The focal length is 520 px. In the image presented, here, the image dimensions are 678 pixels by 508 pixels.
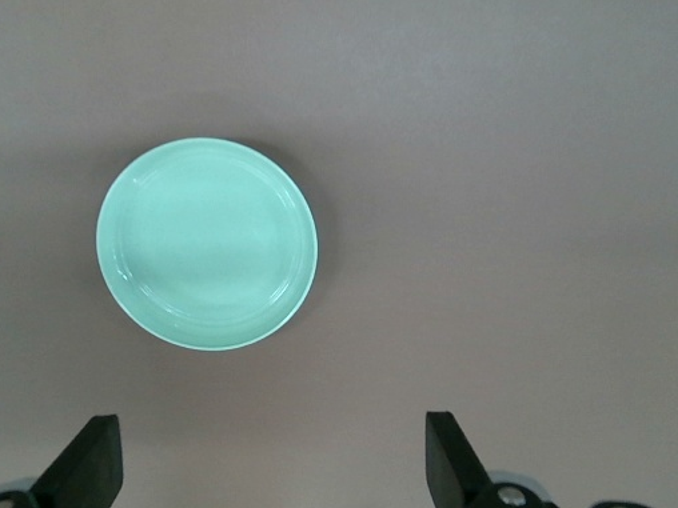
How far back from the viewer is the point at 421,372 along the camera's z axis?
53.2 cm

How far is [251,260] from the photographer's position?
0.484m

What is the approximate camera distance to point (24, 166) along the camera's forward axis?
0.449 meters

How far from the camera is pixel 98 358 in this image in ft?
1.667

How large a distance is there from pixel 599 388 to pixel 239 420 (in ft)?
1.221

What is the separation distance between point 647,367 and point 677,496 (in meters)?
0.167

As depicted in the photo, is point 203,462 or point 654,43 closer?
point 654,43

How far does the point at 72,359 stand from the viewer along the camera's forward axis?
1.664 feet

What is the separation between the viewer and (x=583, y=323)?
1.726 feet

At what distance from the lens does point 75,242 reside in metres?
0.473

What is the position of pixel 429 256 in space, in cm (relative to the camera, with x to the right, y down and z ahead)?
(8.5, 0.2, 49.7)

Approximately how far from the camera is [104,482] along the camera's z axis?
0.137 meters

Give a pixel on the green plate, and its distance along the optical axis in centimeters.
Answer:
[206,246], 47.8 centimeters

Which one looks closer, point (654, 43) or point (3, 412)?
point (654, 43)

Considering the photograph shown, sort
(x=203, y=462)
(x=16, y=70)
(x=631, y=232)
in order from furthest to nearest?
(x=203, y=462) → (x=631, y=232) → (x=16, y=70)

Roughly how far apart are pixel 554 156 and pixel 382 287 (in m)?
0.197

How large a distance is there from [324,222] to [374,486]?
299mm

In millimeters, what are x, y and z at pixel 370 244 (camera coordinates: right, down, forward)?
(29, -9, 490)
